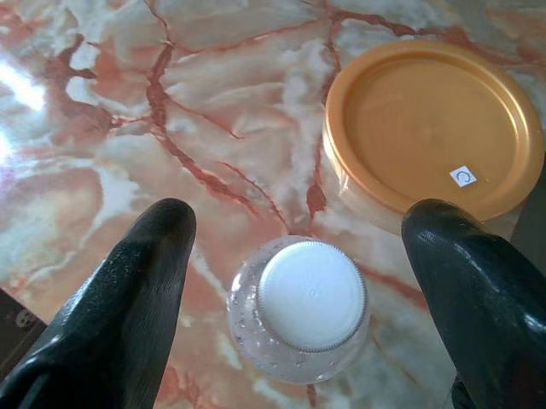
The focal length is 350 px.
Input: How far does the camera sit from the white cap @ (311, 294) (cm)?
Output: It's about 10.3 centimeters away.
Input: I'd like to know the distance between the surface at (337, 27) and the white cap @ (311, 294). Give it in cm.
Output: Around 24.9 centimeters, point to point.
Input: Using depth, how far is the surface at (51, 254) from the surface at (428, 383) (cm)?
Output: My estimate is 22.8 centimeters.
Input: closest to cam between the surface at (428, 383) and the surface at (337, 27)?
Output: The closer one is the surface at (428, 383).
